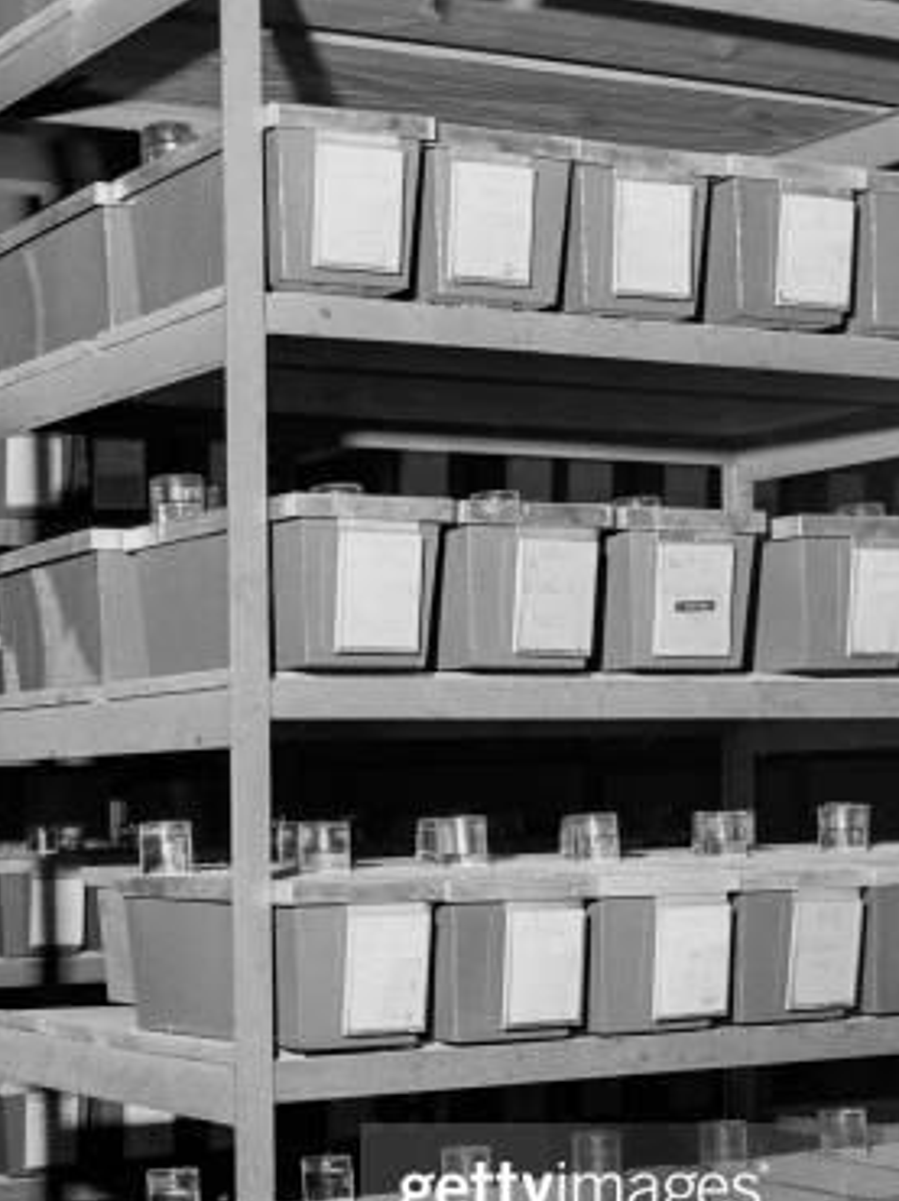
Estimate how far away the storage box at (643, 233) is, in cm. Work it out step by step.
Edges: (634, 150), (634, 317)
Actual size ≈ 20.5 cm
Size in the image = 317 - 150 = 167 px
Focal length ≈ 2530 px
Depth = focal length · actual size / size in the image = 2530 · 20.5 / 167 = 310.6 cm
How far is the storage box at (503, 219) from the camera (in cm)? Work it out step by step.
Edges: (494, 134), (494, 307)
Actual size ≈ 20.3 cm
Size in the image = 307 - 134 = 173 px
Depth = focal length · actual size / size in the image = 2530 · 20.3 / 173 = 296.9 cm
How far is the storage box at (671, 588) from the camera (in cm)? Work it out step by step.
Edges: (678, 508), (678, 672)
Actual size ≈ 20.5 cm
Size in the image = 672 - 508 = 164 px
Depth = focal length · actual size / size in the image = 2530 · 20.5 / 164 = 316.2 cm
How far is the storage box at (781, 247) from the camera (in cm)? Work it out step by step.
Edges: (780, 165), (780, 328)
Actual size ≈ 20.7 cm
Size in the image = 328 - 165 = 163 px
Depth = focal length · actual size / size in the image = 2530 · 20.7 / 163 = 321.3 cm
